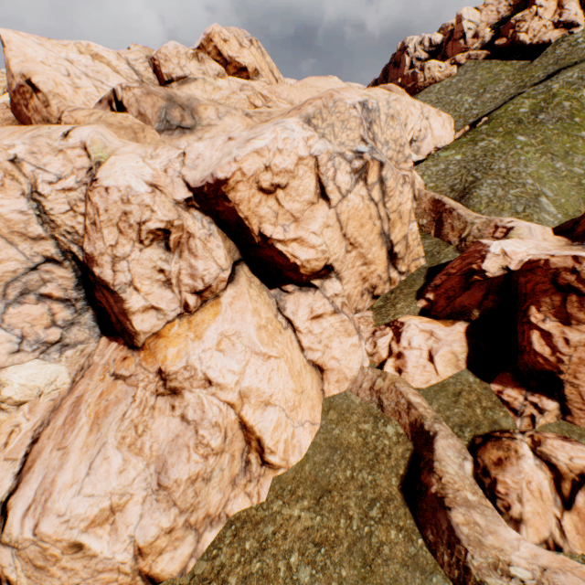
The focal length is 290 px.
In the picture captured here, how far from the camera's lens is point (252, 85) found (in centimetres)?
3241

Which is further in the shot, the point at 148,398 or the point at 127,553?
the point at 148,398

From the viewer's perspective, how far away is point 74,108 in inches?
900

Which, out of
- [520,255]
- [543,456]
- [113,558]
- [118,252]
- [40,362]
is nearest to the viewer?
[113,558]

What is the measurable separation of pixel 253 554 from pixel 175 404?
24.5ft

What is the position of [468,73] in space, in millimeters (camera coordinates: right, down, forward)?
(37748, -46964, 62750)

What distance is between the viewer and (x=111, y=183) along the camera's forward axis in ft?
55.4

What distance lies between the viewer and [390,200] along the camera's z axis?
21.9 metres

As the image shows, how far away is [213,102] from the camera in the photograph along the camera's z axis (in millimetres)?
24750

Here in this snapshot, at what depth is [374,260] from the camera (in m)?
23.1

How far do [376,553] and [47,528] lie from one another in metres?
13.7

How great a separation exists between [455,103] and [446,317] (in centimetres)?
5744

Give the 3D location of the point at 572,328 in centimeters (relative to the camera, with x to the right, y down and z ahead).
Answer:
(1456, 188, 1520)

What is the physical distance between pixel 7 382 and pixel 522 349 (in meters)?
30.0

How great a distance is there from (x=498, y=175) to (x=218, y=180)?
31.2 meters

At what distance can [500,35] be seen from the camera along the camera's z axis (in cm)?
6500

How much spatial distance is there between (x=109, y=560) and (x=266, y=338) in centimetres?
1163

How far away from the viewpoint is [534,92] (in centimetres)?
4144

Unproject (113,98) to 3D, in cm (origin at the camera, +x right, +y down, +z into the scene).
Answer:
(-1441, -1567, 2359)

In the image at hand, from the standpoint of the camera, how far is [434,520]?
39.7ft

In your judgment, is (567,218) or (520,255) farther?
(567,218)

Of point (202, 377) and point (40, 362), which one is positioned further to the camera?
point (40, 362)

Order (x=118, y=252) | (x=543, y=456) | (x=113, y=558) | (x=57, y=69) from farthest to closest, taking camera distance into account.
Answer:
(x=57, y=69)
(x=118, y=252)
(x=543, y=456)
(x=113, y=558)
